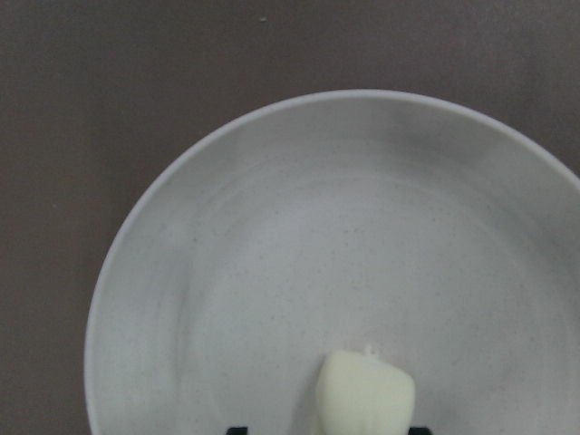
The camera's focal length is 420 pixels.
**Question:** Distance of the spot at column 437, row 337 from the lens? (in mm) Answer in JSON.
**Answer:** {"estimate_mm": 166}

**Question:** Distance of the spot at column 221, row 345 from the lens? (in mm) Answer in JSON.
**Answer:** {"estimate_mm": 176}

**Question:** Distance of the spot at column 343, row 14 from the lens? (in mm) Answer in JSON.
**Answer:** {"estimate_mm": 174}

